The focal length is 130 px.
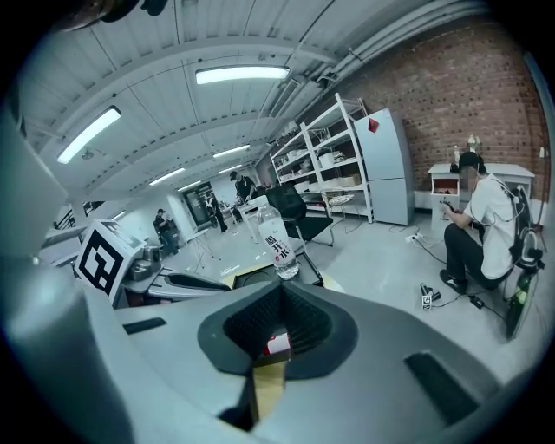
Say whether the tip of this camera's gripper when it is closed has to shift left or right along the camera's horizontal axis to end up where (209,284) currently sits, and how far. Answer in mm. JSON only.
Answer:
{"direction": "left", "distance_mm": 98}

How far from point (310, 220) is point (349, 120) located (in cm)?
149.5

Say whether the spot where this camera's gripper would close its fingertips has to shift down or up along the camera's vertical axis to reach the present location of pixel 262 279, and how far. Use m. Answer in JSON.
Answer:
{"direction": "down", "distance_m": 0.128}

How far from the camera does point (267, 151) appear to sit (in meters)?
4.951

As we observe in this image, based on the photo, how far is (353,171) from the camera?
2.415 m

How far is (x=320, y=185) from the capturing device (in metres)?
2.565

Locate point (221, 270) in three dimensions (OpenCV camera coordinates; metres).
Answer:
(-1.053, 0.952, 2.112)

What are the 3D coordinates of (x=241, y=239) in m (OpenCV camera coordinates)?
(-1.028, 0.584, 3.310)

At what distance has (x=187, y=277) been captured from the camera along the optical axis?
0.160 m

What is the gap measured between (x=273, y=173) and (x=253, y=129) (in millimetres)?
1816

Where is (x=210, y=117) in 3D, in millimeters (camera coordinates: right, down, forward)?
(-1534, -2175, 2231)

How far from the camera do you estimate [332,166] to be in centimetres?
211.1

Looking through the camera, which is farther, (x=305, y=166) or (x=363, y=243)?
(x=305, y=166)

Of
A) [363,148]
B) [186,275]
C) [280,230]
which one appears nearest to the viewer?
[186,275]

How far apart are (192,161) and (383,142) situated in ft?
17.558

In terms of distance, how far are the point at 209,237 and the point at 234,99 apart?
4.433 metres

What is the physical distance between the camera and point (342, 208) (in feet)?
7.736

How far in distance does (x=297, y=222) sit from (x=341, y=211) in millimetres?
1100

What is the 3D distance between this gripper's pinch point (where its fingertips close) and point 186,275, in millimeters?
148

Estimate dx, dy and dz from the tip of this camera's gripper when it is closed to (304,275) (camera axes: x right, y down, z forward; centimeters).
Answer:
(6.9, 9.7, 21.4)

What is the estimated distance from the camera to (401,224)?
1.481 m

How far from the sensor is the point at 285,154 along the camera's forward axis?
159.03 inches

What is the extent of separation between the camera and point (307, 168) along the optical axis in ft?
9.498

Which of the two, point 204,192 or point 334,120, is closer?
point 334,120

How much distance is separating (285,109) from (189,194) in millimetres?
5044

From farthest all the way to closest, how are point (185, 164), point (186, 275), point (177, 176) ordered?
1. point (177, 176)
2. point (185, 164)
3. point (186, 275)

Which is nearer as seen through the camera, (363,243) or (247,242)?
(363,243)
